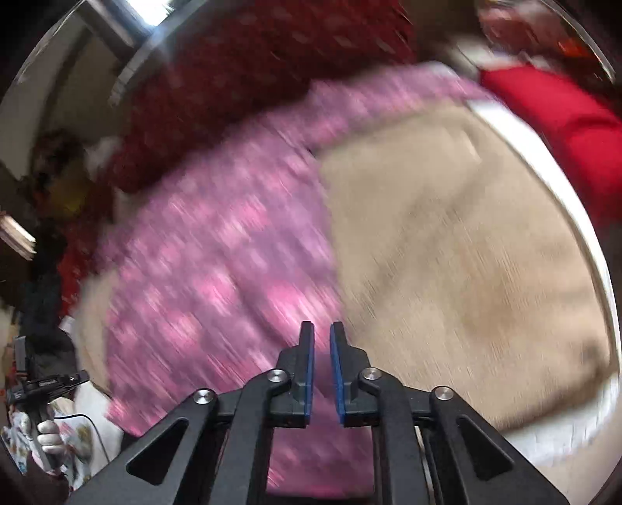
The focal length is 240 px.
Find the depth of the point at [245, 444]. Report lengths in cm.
4.8 cm
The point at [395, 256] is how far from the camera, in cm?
17.4 cm
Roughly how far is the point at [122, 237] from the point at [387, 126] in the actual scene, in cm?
60.8 cm
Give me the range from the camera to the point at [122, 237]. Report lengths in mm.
451 mm
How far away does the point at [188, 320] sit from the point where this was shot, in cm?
22.0 cm
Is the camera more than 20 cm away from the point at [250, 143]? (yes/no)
yes
